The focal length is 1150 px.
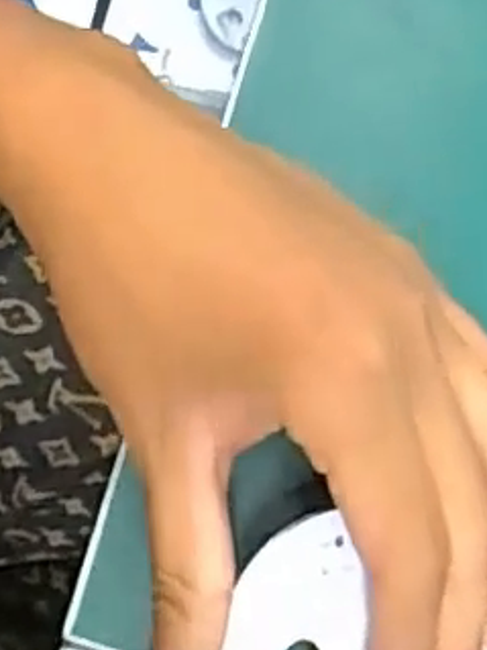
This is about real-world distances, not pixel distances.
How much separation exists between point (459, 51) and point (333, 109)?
0.122 feet

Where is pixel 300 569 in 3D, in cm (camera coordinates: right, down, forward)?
(1.2, 5.3, 26.2)

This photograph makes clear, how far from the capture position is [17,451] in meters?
0.448

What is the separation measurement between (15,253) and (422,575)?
249mm

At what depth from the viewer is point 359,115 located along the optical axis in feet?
1.000

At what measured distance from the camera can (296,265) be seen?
24.4 centimetres

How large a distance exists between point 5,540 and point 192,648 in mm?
258

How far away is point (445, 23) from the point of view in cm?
30.2

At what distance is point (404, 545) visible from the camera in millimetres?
237

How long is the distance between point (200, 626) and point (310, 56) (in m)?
0.145

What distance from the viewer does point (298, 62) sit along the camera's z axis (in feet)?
0.984

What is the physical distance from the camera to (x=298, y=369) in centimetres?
23.0

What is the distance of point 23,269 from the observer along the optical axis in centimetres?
43.7

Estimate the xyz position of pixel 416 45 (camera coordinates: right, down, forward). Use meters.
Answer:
(0.046, -0.074, 0.303)

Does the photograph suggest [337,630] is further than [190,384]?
Yes

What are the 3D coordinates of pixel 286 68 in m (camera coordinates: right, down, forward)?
(0.011, -0.068, 0.300)

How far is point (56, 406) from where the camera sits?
44.0 centimetres

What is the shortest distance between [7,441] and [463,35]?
0.241 metres
